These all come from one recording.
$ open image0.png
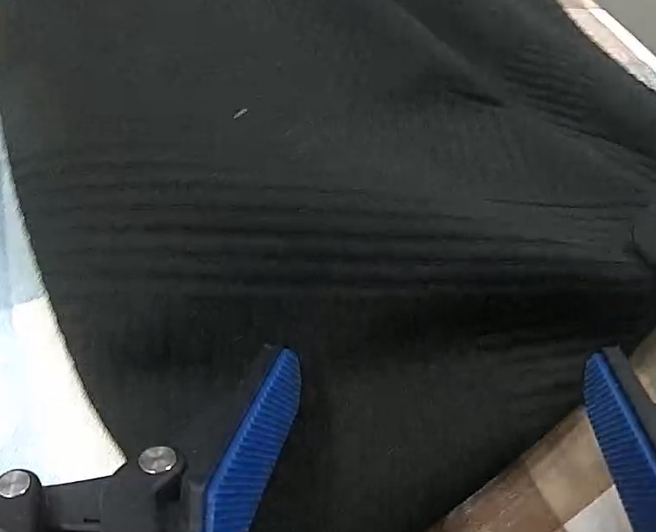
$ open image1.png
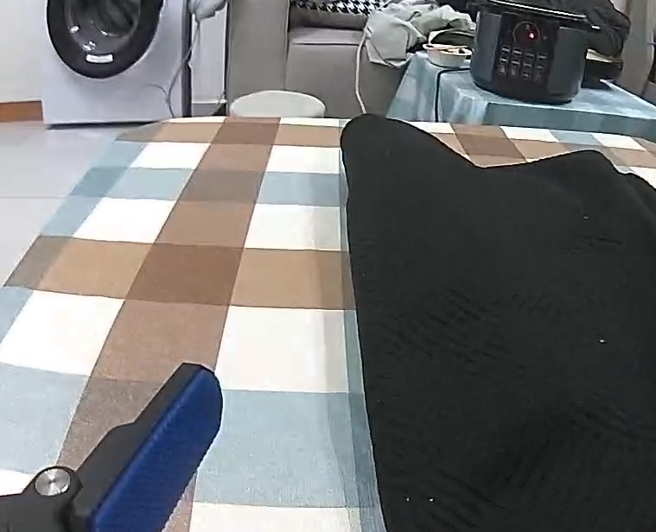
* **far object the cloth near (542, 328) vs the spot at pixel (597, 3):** The spot at pixel (597, 3).
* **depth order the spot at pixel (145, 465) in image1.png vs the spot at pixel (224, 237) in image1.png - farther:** The spot at pixel (224, 237) in image1.png.
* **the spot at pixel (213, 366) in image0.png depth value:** 6 in.
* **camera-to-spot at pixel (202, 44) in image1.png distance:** 70 in.
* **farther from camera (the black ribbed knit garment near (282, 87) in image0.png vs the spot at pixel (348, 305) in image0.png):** The black ribbed knit garment near (282, 87) in image0.png.
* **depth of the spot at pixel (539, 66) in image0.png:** 9 in.
